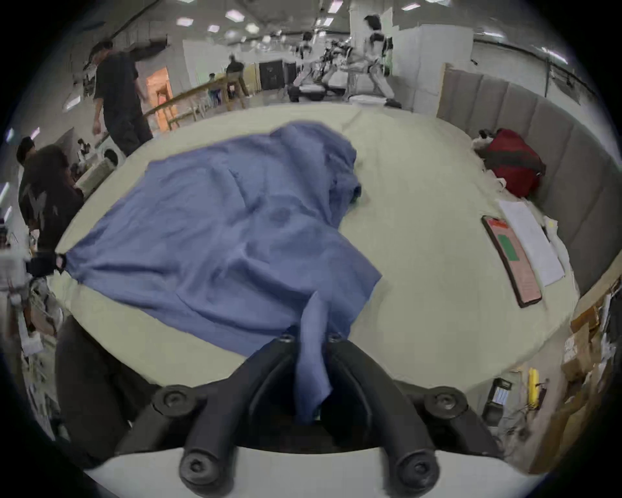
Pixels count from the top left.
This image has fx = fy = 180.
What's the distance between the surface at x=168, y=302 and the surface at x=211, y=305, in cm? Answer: ~6.0 centimetres.
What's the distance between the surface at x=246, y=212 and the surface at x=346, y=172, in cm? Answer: ~16.0 centimetres.
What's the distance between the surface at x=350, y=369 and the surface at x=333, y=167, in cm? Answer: ~27.0 centimetres.
